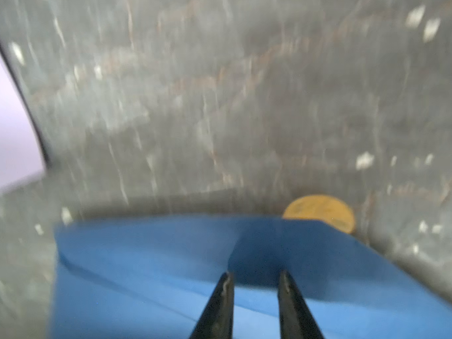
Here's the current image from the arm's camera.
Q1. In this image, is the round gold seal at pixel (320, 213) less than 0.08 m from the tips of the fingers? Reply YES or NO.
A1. YES

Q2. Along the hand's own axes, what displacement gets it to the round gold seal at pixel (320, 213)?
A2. 0.026 m right, 0.025 m up, 0.013 m forward

